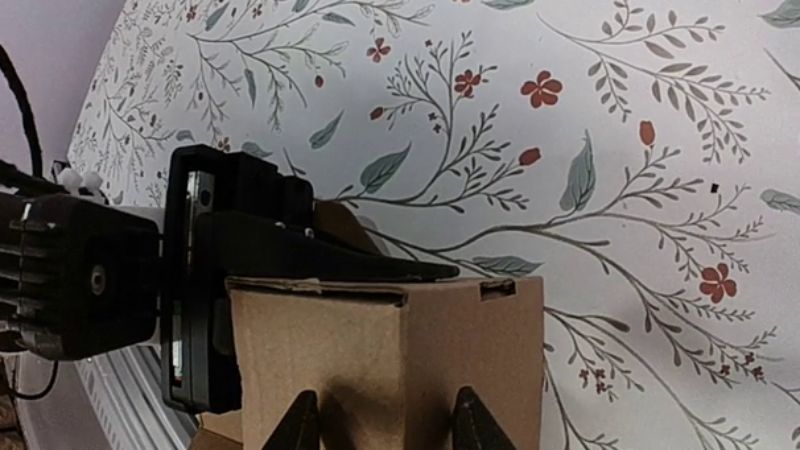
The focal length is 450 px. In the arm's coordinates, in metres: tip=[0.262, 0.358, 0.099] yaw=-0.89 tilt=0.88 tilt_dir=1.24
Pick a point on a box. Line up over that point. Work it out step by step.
Box: pixel (387, 351)
Where the gripper would land: (384, 408)
Error right in the picture ≈ 0.008 m
Error up in the picture ≈ 0.014 m
Picture right, in the arm's axes = (cos(yaw), sin(yaw)) = (cos(-0.89), sin(-0.89)) = (0.629, -0.777)
Picture up, in the arm's axes = (-sin(yaw), cos(yaw)) = (0.777, 0.629)
Move = error right * picture right + error up * picture up = 0.008 * (0.629, -0.777) + 0.014 * (0.777, 0.629) = (0.016, 0.003) m
Goal = tip + move = (0.262, 0.358) + (0.016, 0.003) = (0.278, 0.361) m
Distance to move = sqrt(0.016^2 + 0.003^2) = 0.016 m
Already lined up (within 0.02 m)? 0.016 < 0.02, so yes
